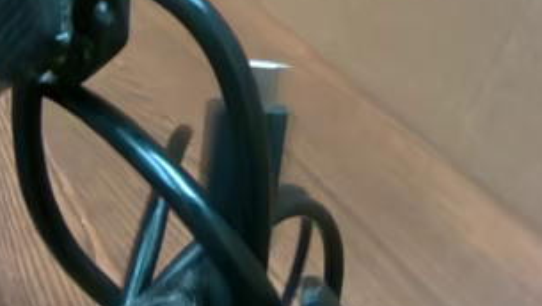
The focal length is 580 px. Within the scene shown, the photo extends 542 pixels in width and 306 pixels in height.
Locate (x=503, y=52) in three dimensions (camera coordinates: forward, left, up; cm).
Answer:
(55.4, -22.5, 9.8)

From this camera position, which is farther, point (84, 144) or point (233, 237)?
point (84, 144)

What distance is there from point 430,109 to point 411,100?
0.091 feet

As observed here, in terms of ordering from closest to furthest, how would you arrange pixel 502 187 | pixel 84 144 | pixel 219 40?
pixel 219 40 < pixel 84 144 < pixel 502 187

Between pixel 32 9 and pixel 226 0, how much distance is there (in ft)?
2.52

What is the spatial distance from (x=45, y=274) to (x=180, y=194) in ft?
1.13

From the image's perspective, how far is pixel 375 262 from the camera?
0.48m

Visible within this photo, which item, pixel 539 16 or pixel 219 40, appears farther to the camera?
pixel 539 16

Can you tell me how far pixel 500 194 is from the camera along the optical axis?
588 mm

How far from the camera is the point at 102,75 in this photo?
1.949 feet

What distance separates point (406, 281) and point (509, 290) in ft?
0.30

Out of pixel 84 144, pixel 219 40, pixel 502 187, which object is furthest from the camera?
pixel 502 187

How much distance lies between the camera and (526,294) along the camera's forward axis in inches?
19.42

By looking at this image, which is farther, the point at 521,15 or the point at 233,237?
the point at 521,15

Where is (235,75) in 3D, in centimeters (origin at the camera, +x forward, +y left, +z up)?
(8.7, 0.5, 1.2)

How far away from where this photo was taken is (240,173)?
92 millimetres

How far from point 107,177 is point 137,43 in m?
0.24

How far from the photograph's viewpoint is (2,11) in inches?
3.03

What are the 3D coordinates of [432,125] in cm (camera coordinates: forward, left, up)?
(63.6, -17.7, 3.1)

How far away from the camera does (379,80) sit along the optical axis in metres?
0.68

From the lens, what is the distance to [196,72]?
644 mm

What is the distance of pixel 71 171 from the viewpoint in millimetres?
477

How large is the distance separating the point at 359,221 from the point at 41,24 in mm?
459
